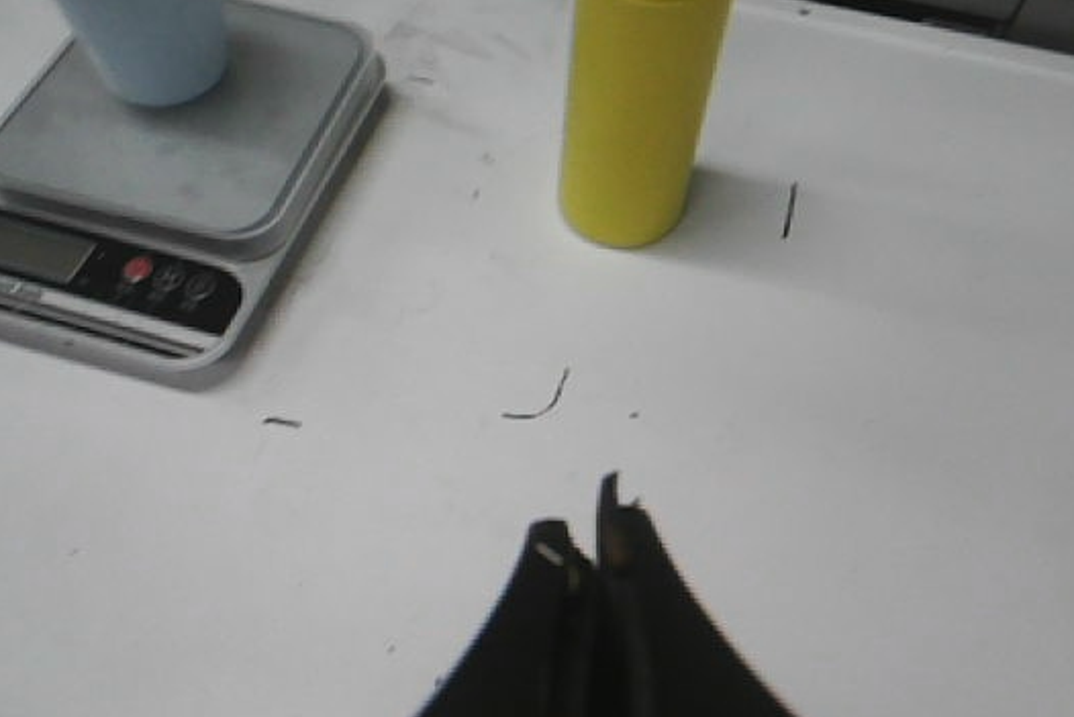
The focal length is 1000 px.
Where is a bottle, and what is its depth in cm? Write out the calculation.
Position in the image: (644, 56)
Endpoints: (575, 9), (719, 54)
Span in the image = √((719 − 575)² + (54 − 9)²) = 151 px
Real span ≈ 6.1 cm
Depth = focal length × real span / span in the image = 1000 × 6.1 / 151 = 40.4 cm
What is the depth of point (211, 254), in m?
0.442
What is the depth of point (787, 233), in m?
0.501
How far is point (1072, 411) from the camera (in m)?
0.448
